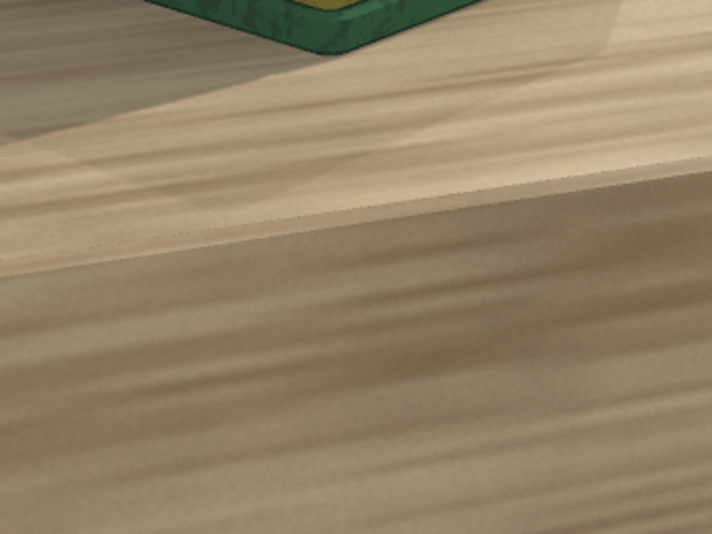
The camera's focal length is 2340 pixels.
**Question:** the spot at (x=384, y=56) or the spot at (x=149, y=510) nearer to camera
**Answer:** the spot at (x=149, y=510)

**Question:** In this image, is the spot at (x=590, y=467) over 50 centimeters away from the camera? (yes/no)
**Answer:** no

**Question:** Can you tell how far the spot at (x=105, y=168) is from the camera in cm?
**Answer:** approx. 26.8 centimeters

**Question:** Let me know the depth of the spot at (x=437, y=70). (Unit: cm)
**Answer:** approx. 29.7 centimeters

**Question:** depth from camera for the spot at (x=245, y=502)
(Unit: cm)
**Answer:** approx. 26.4 centimeters

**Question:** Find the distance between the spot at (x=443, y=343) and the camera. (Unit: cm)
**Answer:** approx. 26.4 centimeters

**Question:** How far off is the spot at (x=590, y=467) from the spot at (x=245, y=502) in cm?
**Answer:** approx. 4.3 centimeters

